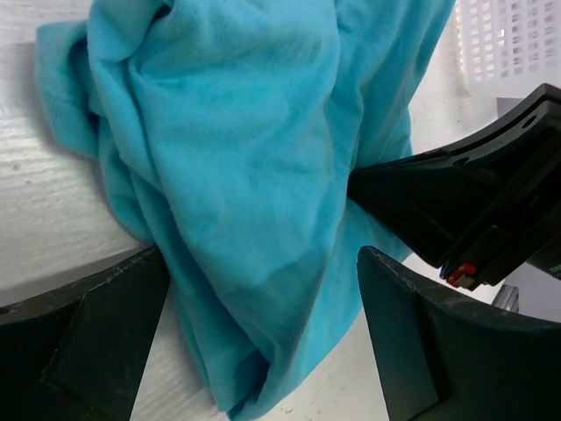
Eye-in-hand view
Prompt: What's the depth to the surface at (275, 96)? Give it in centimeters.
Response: 15 cm

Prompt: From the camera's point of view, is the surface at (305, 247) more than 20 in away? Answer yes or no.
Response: no

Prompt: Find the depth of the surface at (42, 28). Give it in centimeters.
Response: 11 cm

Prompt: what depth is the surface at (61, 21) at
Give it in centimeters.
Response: 12 cm

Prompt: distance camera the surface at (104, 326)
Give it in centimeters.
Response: 10 cm

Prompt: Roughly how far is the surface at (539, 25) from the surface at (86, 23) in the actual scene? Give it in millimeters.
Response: 413 mm

